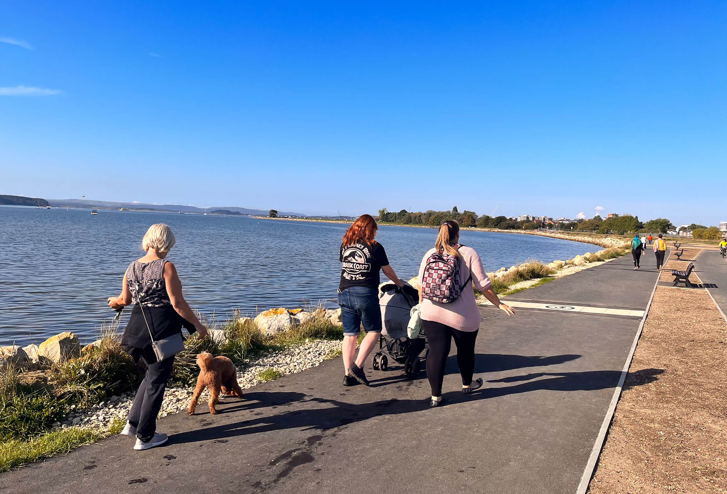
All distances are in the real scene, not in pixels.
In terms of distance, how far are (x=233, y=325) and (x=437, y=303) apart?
406cm

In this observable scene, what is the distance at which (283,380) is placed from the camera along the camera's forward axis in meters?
5.91

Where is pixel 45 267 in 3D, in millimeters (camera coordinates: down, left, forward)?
(1032, 15788, 23953)

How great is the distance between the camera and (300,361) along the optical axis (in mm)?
6746

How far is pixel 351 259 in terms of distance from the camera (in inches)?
208

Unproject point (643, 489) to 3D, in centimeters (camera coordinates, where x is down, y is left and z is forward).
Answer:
(178, -206, 355)

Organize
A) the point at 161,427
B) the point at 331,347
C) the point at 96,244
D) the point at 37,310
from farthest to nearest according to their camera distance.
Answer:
the point at 96,244 > the point at 37,310 > the point at 331,347 > the point at 161,427

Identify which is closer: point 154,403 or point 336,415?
point 154,403

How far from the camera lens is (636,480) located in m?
3.68

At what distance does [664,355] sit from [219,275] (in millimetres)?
20138

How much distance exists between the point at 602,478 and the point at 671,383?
3113mm

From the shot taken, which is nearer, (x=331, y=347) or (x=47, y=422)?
(x=47, y=422)

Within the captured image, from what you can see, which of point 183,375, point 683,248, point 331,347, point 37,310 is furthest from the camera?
point 683,248

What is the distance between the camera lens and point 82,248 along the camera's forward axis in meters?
36.2

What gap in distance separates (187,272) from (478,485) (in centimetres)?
2291

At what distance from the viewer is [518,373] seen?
21.0 feet

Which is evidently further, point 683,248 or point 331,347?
point 683,248

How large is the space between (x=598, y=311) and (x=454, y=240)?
8.17m

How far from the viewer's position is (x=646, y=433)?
454cm

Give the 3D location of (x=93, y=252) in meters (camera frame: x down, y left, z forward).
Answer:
(0.37, 18.70, 33.41)

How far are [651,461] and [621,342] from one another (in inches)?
186

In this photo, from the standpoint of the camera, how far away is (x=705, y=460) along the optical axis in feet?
13.3

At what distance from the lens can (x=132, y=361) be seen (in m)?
5.67
